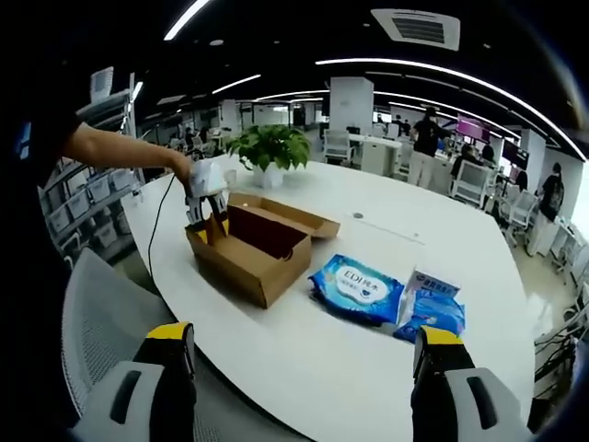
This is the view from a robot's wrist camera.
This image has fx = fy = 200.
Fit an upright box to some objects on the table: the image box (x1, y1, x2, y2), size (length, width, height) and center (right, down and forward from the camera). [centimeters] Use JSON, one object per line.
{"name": "blue wet wipes pack", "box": [309, 254, 404, 326], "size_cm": [17.5, 12.0, 3.9], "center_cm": [12.4, 14.2, 34.5]}

